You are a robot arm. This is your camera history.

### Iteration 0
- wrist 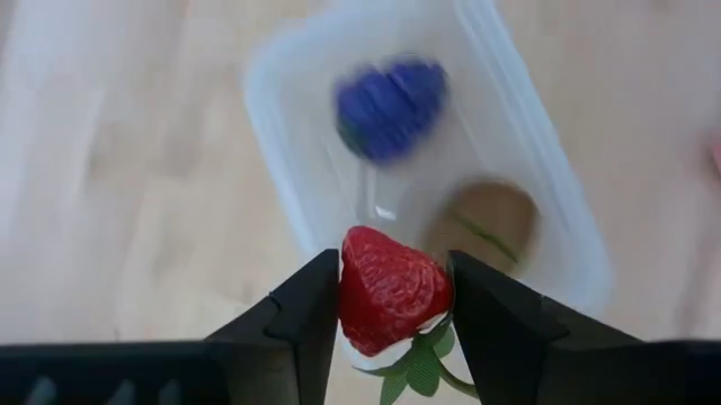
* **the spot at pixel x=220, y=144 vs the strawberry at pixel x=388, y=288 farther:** the spot at pixel x=220, y=144

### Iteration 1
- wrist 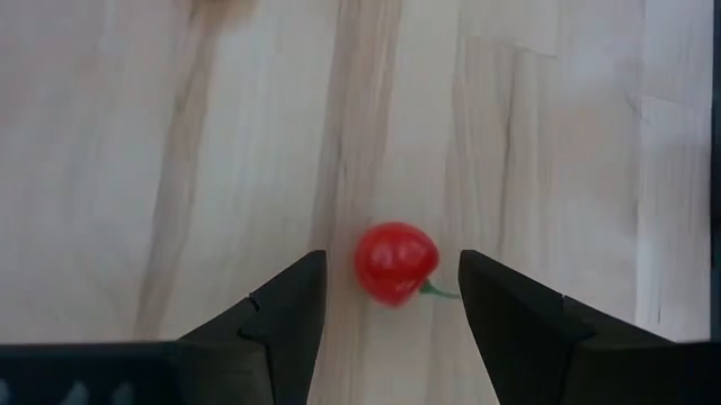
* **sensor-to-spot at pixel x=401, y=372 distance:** 12.5 centimetres

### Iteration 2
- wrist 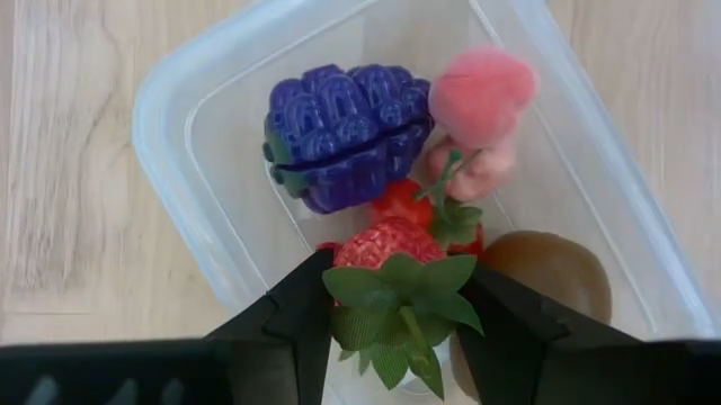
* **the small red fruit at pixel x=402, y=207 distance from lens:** 12.9 centimetres
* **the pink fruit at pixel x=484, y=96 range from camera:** 10.9 centimetres
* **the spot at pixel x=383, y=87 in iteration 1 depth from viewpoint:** 13.3 centimetres
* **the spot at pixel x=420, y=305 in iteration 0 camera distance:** 9.0 centimetres
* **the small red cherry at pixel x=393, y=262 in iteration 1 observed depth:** 10.8 centimetres
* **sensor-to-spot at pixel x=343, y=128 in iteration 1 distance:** 12.7 centimetres
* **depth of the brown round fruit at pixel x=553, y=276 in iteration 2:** 11.3 centimetres
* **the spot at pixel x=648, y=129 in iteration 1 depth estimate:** 16.3 centimetres
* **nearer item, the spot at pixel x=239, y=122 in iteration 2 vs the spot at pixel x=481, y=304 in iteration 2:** the spot at pixel x=481, y=304 in iteration 2
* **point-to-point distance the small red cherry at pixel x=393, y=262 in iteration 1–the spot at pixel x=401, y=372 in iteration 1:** 4.4 centimetres
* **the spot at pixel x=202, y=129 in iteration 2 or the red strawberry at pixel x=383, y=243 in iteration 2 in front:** the red strawberry at pixel x=383, y=243 in iteration 2
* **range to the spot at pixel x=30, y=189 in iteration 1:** 10.2 centimetres
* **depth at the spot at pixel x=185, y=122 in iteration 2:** 15.1 centimetres
